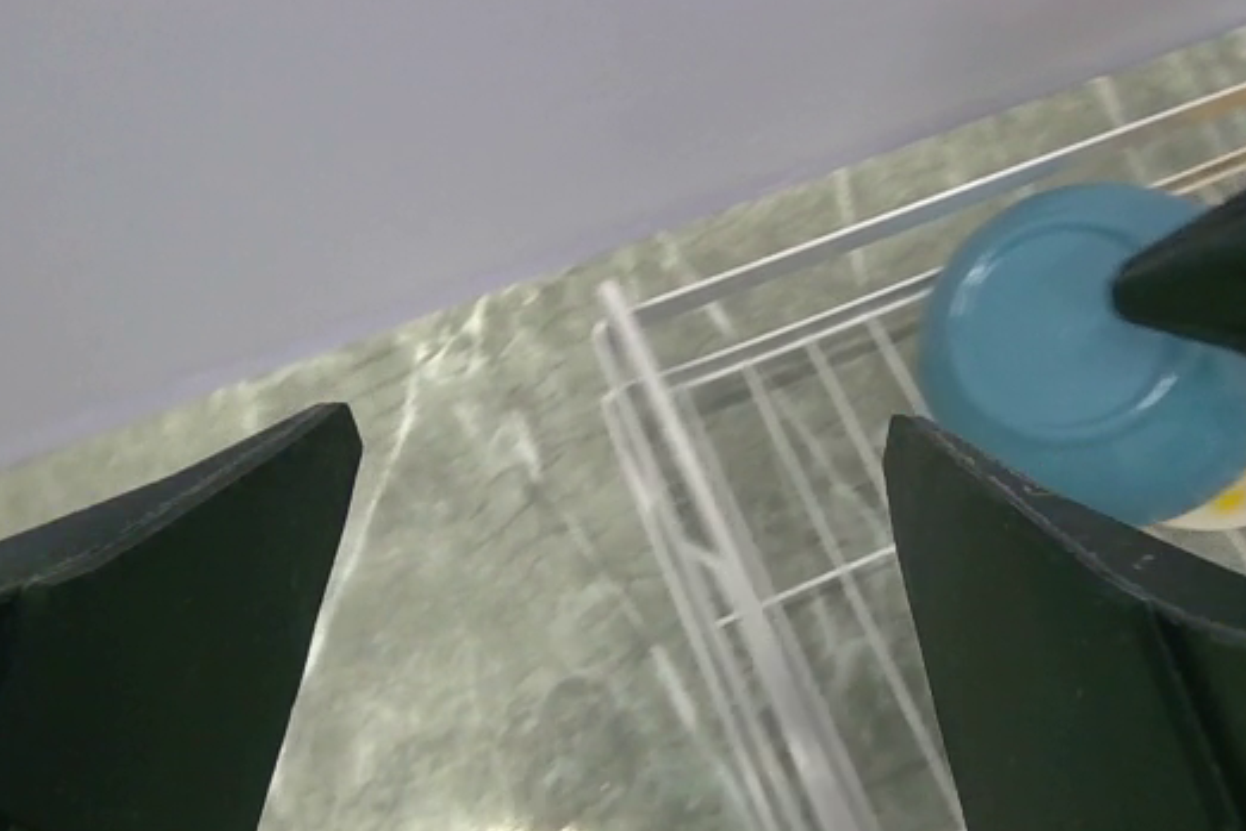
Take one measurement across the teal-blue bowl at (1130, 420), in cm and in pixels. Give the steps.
Actual span ≈ 10.9 cm
Opposite edges: (1014, 205), (1166, 517)
Span in the image = √((1166 − 1014)² + (517 − 205)²) = 347 px
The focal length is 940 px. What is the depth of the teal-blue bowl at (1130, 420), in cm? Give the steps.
Distance = focal length × actual span / span in the image = 940 × 10.9 / 347 = 29.5 cm
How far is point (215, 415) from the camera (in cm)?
38.7
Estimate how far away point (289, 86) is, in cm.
28.8
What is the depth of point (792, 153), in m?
0.42
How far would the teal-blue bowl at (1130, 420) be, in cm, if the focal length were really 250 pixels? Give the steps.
Distance = focal length × actual span / span in the image = 250 × 10.9 / 347 = 7.9 cm
